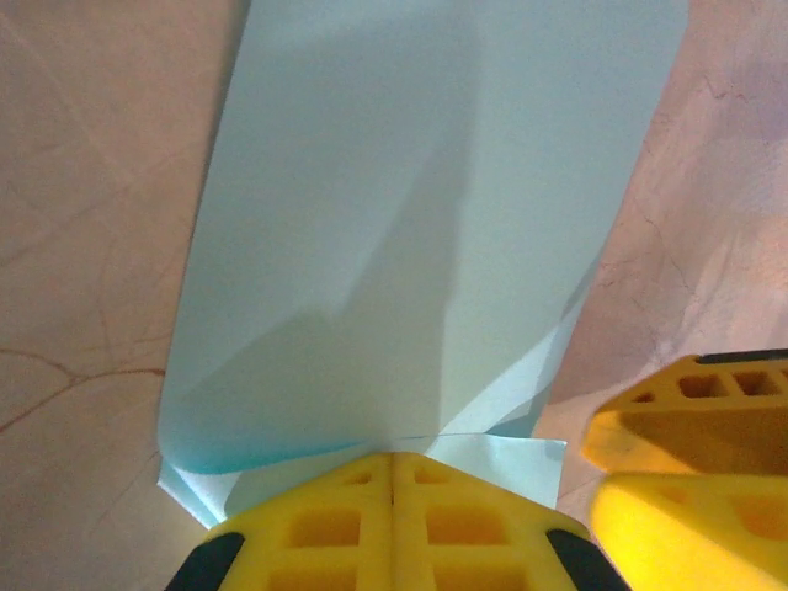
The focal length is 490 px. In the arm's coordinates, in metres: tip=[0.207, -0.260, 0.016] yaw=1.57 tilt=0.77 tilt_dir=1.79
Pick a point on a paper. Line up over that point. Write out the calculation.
Paper: at (422, 163)
Going straight down, the gripper lands at: (383, 474)
Gap right in the image ≈ 0.009 m
Gap up in the image ≈ 0.059 m
Image right, in the arm's axes = (cos(yaw), sin(yaw)) = (cos(1.57), sin(1.57)) = (0.001, 1.000)
Image up, in the arm's axes = (-sin(yaw), cos(yaw)) = (-1.000, 0.001)
Move = gap right × image right + gap up × image up = 0.009 × (0.001, 1.000) + 0.059 × (-1.000, 0.001) = (-0.059, 0.009) m
New position = tip + move = (0.207, -0.260) + (-0.059, 0.009) = (0.148, -0.251) m
Length of the move = √((-0.059)² + 0.009²) = 0.060 m
Lined up before the move (within 0.02 m)? 0.060 ≥ 0.02, so no
